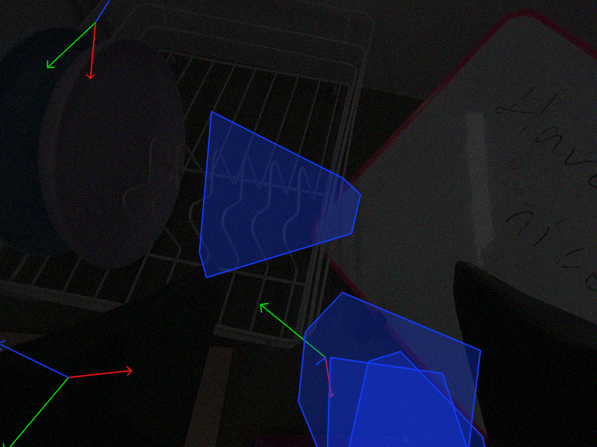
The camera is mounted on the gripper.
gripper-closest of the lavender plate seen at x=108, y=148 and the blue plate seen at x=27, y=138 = the lavender plate
